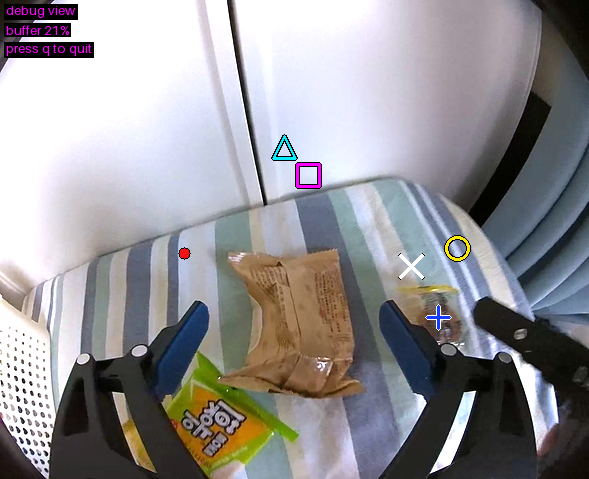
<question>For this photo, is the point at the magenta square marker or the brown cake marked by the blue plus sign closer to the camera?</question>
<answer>the brown cake marked by the blue plus sign</answer>
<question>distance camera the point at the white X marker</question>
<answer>6.7 in</answer>
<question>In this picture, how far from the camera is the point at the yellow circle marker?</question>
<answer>6.9 in</answer>
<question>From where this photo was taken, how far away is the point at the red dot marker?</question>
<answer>7.2 in</answer>
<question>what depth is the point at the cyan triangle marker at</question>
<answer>7.2 in</answer>
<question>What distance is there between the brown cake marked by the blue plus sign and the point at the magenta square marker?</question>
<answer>6.7 in</answer>
